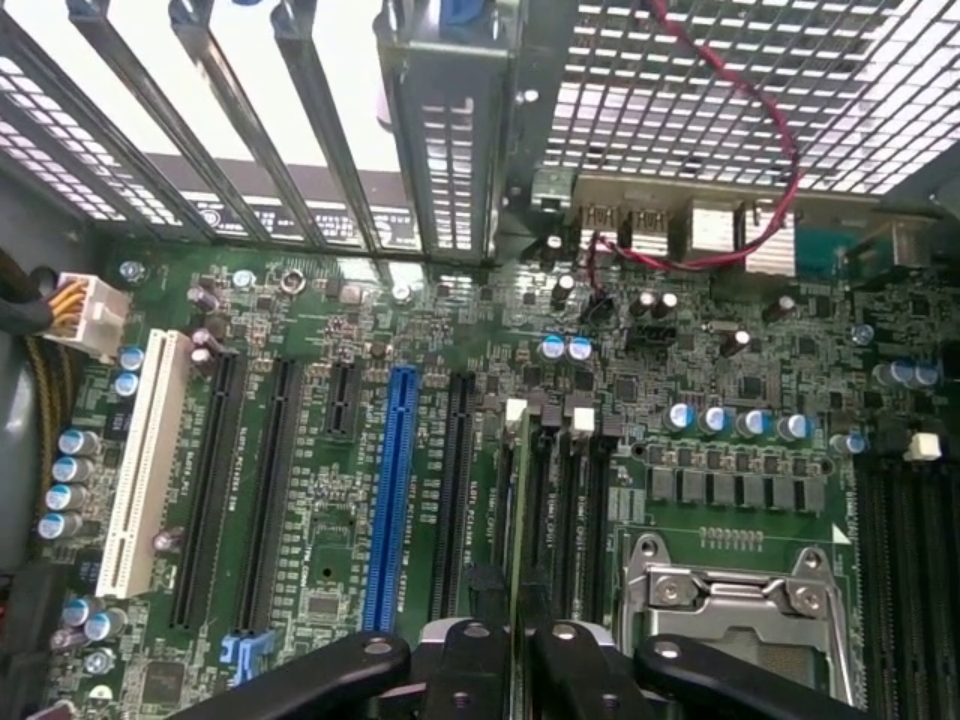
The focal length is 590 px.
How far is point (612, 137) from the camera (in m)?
0.172
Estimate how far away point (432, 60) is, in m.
0.118
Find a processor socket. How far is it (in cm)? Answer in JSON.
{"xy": [735, 600], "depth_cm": 19.1}
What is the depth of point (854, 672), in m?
0.193
